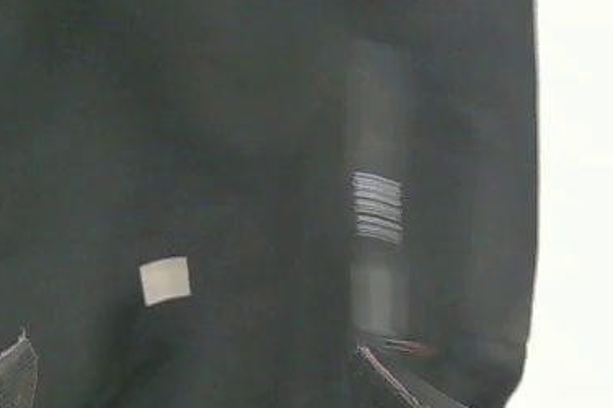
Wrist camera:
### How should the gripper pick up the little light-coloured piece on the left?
Close gently on opposite sides

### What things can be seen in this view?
A small pale square, a dark surface, a striped patch and parts of the gripper

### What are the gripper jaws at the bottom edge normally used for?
Grasping and holding objects

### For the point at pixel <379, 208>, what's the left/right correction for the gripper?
Should be 88 mm right.

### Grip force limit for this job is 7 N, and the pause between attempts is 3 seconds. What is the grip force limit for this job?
7 N

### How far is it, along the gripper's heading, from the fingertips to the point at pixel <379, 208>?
Something like 155 mm.

